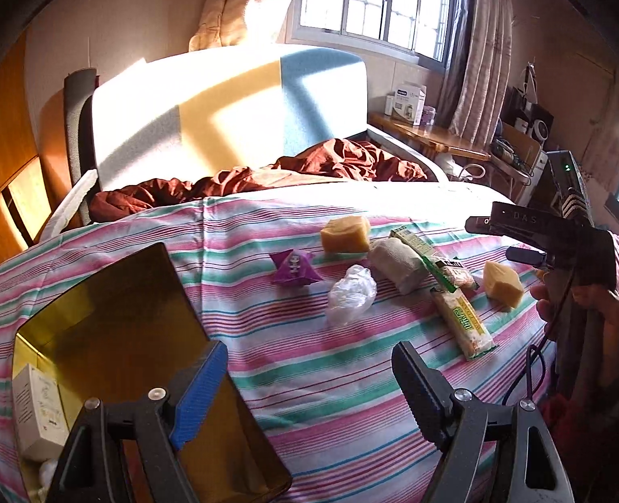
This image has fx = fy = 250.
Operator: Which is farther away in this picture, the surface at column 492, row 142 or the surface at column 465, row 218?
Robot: The surface at column 492, row 142
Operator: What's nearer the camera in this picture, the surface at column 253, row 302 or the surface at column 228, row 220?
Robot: The surface at column 253, row 302
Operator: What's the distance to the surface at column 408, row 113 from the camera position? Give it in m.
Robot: About 1.110 meters
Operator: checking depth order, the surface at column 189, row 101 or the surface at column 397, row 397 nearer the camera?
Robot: The surface at column 397, row 397
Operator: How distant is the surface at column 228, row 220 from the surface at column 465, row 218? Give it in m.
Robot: About 0.483 meters
